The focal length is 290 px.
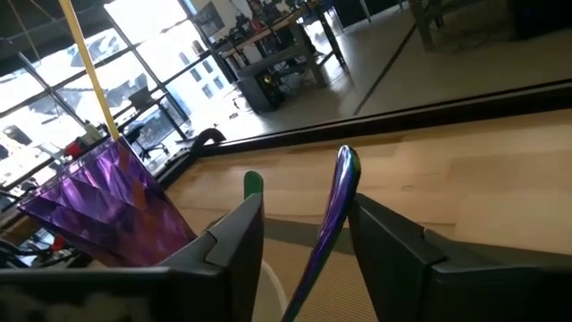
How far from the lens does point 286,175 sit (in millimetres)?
377

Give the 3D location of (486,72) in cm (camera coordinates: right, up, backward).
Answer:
(129.6, 55.0, -183.4)

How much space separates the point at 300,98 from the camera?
3.328m

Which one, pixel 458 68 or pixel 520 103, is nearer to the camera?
pixel 520 103

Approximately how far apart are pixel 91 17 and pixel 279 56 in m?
2.780

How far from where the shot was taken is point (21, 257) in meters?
0.473

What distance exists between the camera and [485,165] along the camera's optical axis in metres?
0.227

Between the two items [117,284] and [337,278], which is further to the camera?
[337,278]

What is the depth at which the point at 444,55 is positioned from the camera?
2328 mm

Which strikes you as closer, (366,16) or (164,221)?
(164,221)

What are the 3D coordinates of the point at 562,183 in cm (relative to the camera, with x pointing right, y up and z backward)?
(17.9, -1.7, -18.4)

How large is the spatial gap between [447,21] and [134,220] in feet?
11.428

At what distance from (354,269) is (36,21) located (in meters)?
4.998

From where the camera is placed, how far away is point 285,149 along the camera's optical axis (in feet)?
1.450

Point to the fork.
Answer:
(328,224)

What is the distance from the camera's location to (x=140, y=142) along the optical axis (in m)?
4.106

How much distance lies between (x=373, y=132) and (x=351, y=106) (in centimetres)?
220.2

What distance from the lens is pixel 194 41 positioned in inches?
180.88
